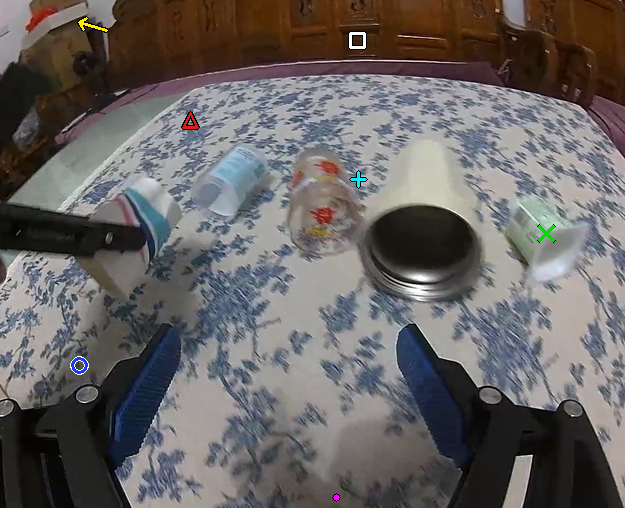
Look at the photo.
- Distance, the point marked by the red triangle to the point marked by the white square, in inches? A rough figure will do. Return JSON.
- {"value_in": 36}
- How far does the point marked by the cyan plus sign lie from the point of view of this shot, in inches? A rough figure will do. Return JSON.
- {"value_in": 14}
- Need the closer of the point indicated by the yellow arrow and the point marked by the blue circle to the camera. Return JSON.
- {"value": "point marked by the blue circle"}
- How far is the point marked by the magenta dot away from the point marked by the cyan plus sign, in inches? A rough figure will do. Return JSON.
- {"value_in": 13}
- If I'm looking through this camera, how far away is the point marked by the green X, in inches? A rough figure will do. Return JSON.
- {"value_in": 8}
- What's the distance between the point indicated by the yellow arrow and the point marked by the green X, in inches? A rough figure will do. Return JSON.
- {"value_in": 94}
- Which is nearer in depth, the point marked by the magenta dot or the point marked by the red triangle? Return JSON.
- {"value": "point marked by the magenta dot"}
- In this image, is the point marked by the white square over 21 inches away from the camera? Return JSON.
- {"value": true}
